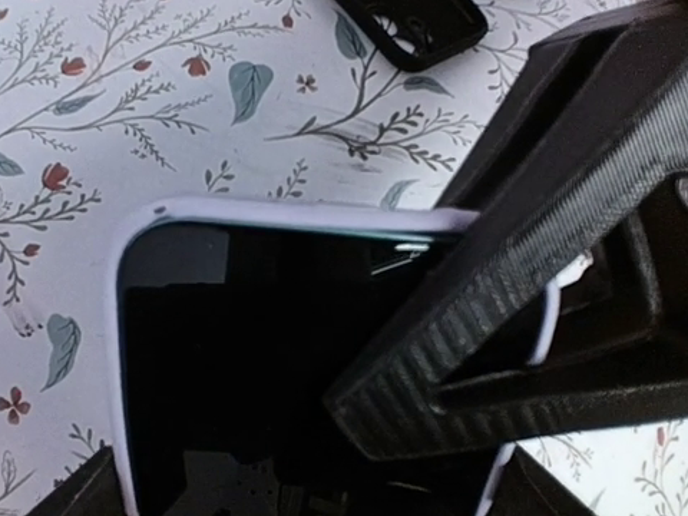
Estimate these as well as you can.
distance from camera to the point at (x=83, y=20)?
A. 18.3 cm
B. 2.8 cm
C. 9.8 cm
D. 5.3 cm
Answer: A
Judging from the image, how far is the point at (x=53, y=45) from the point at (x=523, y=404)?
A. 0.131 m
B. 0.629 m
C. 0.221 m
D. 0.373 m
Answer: C
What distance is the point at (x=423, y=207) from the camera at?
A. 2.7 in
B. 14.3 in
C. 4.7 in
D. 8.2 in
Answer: D
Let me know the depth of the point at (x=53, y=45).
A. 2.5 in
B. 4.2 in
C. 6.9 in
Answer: C
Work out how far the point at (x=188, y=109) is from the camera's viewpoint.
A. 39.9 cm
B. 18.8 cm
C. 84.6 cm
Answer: B
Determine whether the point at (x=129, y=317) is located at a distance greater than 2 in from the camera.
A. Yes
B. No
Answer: A
